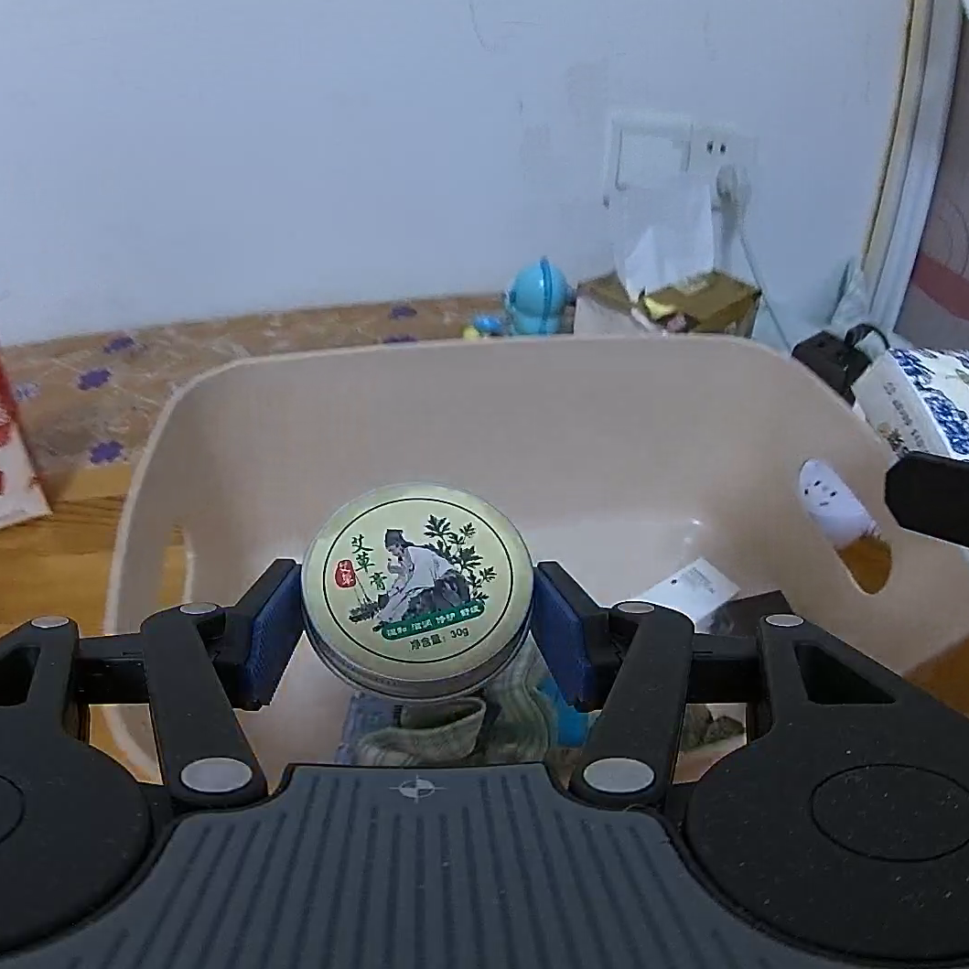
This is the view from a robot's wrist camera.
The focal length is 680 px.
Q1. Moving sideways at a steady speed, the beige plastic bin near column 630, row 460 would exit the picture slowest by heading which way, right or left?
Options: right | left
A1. left

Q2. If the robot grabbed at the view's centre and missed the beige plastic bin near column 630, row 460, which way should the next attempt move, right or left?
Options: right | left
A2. right

